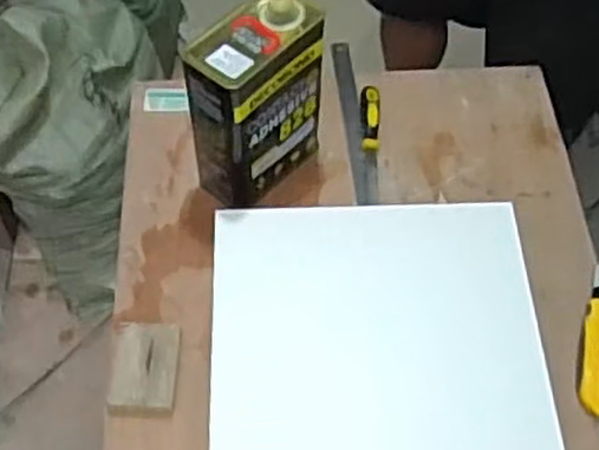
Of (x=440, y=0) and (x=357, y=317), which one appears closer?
(x=357, y=317)

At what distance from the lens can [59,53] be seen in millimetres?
1377

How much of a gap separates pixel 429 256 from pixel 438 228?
4.4 centimetres

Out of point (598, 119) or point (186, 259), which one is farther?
point (598, 119)

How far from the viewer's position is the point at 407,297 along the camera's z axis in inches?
39.21

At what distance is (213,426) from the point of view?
89.5 cm

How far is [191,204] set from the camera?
1.126 meters

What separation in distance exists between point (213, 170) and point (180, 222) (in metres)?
0.088

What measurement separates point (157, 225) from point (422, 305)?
1.195ft

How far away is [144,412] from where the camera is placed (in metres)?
0.959

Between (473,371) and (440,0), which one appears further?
(440,0)

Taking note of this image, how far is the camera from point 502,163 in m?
1.185

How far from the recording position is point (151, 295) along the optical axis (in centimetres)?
105.1

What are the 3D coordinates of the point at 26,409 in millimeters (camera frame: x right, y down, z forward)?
(-487, 329, 1486)

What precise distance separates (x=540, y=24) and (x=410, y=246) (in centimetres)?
44.0

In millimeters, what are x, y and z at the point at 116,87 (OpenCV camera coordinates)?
(-309, -231, 1406)

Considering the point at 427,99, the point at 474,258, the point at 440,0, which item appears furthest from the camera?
the point at 440,0

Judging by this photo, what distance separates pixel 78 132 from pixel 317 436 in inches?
28.32

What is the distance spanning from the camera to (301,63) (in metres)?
1.007

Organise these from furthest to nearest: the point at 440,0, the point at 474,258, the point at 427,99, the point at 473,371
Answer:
the point at 440,0 → the point at 427,99 → the point at 474,258 → the point at 473,371

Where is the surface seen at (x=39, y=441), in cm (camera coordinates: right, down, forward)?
(-45.3, 37.7, 145.3)

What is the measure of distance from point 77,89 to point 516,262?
0.777 metres

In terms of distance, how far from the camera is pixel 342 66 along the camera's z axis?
1304 mm
